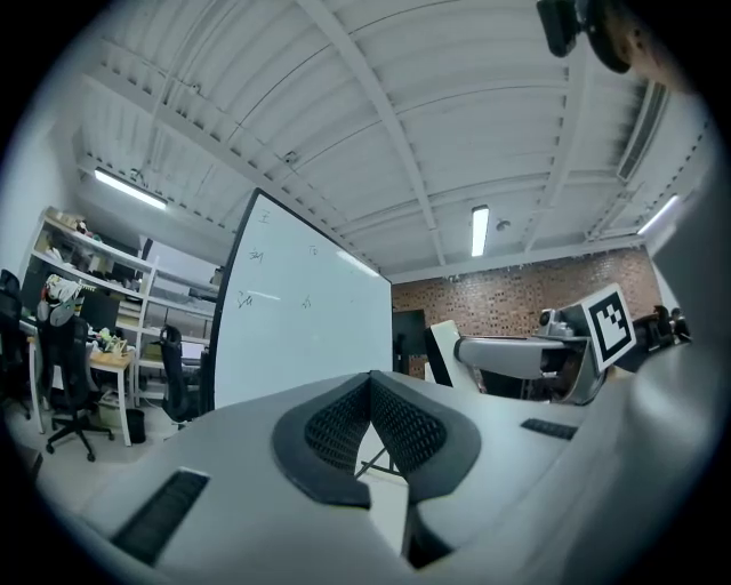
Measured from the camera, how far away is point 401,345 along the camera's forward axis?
105.74 inches

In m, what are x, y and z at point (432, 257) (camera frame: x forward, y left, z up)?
(3.417, -1.357, 0.704)

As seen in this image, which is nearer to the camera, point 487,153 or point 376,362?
point 376,362

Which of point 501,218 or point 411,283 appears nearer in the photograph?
point 501,218

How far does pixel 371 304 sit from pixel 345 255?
0.37 m

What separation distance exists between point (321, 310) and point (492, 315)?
322.7cm

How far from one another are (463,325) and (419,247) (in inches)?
65.59

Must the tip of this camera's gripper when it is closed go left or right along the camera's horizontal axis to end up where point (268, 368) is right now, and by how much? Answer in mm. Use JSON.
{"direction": "left", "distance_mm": 328}

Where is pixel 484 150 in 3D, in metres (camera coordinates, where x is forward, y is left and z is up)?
(1.223, -1.172, 1.407)

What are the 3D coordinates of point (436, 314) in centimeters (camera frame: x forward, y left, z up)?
(321.7, -136.8, -45.7)

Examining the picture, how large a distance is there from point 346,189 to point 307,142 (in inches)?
27.50

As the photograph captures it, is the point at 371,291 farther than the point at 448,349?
Yes

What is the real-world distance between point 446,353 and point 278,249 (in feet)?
2.08

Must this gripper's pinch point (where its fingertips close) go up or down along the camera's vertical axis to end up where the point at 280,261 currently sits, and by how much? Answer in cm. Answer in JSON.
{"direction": "up", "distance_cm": 16.6}

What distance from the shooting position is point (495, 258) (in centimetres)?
290.6

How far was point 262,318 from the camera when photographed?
0.51 metres

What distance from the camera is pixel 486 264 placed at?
9.744 feet

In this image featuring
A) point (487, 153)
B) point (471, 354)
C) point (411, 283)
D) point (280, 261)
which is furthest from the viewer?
point (411, 283)

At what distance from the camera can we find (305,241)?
28.06 inches

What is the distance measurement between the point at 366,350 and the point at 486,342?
92.1 centimetres

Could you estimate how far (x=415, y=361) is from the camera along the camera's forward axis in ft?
9.84

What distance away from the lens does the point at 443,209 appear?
2.13 m

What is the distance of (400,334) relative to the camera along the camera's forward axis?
2.75 m

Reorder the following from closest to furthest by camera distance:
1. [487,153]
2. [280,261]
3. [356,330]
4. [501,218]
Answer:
[280,261] → [356,330] → [487,153] → [501,218]

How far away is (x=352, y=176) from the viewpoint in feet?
5.56

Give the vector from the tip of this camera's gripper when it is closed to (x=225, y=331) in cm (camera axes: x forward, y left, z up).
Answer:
(28.8, 40.4, -6.0)

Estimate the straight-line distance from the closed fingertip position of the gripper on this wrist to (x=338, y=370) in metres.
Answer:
0.75
